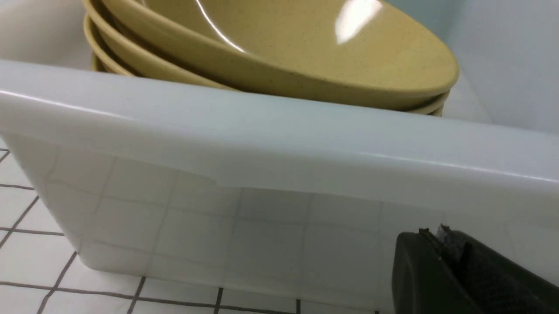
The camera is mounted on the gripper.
farther from camera: point (301, 114) than point (34, 240)?
Answer: No
farther from camera: point (343, 294) than point (95, 205)?
Answer: Yes
farther from camera: point (87, 131) than point (393, 53)?
Answer: No
Work out how far point (446, 37) is from the camera's viewpoint. Give it in cm. Answer in a sentence.
Answer: Relative to the camera, point (446, 37) sits at a depth of 58.2 centimeters.
Please estimate how far point (446, 37) lies from point (343, 294). Give it in cm. Answer in a sentence.
Answer: The actual distance between point (446, 37) and point (343, 294) is close to 47.4 centimeters.
How far is point (87, 131) away from point (95, 205)? Give it in cm. Answer in a sentence.
Answer: Going straight from point (87, 131) to point (95, 205) covers 8.0 centimeters.
